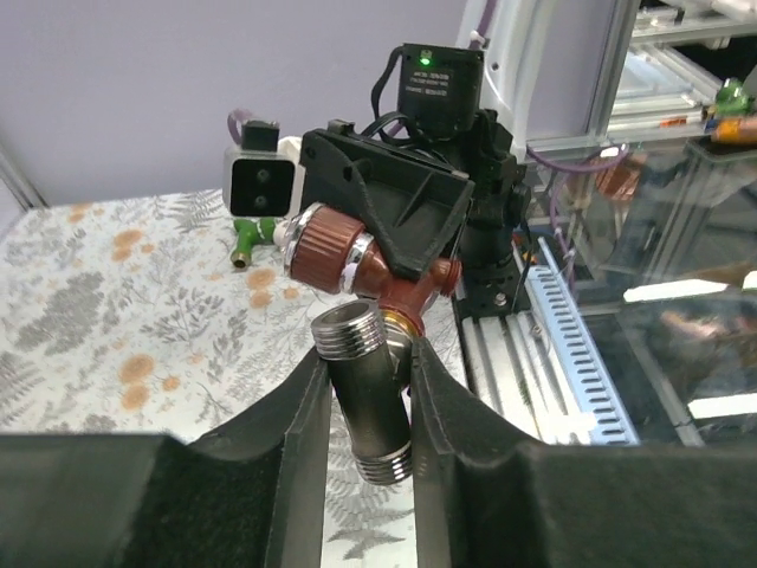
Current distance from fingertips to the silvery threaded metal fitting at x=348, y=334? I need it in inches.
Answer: 1.3
